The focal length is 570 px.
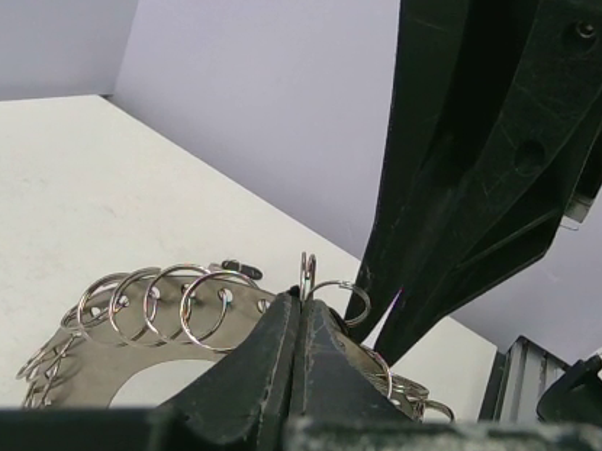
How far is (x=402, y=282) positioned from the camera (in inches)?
7.16

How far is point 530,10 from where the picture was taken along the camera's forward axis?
148mm

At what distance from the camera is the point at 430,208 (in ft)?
0.57

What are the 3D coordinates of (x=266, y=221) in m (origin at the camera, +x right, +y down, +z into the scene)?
(-0.046, -0.005, 0.768)

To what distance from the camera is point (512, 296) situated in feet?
2.50

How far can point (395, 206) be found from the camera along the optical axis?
176 millimetres

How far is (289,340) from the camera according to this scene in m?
0.11

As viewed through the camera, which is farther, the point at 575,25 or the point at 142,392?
the point at 142,392

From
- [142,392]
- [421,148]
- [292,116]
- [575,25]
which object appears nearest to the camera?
[575,25]

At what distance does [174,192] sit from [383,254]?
23.08 inches

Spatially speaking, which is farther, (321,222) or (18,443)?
(321,222)

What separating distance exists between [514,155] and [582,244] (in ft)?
2.06

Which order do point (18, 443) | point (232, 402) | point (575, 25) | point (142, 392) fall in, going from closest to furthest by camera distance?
point (18, 443) → point (232, 402) → point (575, 25) → point (142, 392)

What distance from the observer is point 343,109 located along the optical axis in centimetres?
79.4

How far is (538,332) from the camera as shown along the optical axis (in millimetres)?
758

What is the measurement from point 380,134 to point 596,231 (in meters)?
0.30

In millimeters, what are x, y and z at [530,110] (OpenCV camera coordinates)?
(60, -30, 147)

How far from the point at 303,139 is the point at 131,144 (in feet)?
0.79

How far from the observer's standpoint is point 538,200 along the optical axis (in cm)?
18.3

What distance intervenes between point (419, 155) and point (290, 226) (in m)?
0.62

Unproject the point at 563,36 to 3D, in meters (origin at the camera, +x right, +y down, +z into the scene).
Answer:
(0.063, -0.045, 0.135)

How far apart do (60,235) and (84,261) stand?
0.144 feet

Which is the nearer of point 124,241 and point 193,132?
point 124,241
